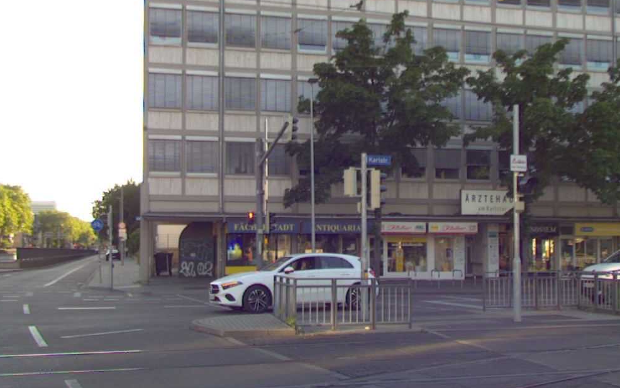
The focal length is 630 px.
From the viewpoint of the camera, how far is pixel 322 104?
2793 cm

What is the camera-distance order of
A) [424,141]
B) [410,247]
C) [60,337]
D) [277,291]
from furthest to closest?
[410,247], [424,141], [277,291], [60,337]

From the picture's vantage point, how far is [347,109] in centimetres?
2682

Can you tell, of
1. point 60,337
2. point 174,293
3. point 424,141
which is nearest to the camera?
point 60,337

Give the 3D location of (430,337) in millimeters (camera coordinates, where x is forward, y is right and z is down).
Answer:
(10991, 2117, 2457)

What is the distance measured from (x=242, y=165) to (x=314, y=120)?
13.7ft

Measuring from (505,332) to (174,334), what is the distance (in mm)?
6191

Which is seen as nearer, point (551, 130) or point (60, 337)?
point (60, 337)

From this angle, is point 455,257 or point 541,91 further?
point 455,257

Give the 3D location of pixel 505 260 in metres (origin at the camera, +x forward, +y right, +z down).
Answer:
(33.73, 10.46, 3.48)

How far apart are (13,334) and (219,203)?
1915cm

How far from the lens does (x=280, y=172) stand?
3095cm

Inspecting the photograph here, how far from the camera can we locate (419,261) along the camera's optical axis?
32.5 m

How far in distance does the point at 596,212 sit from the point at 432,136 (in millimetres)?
13793

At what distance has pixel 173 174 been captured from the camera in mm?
30071

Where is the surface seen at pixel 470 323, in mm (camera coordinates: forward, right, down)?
(13172, 3361, 2646)

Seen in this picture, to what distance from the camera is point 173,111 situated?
30049 millimetres

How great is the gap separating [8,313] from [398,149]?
17.3 meters

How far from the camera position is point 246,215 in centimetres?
3046

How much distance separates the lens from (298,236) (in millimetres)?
30891

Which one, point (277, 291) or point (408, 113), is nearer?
point (277, 291)

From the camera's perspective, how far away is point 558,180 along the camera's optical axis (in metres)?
34.1

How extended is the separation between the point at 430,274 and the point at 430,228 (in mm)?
2277
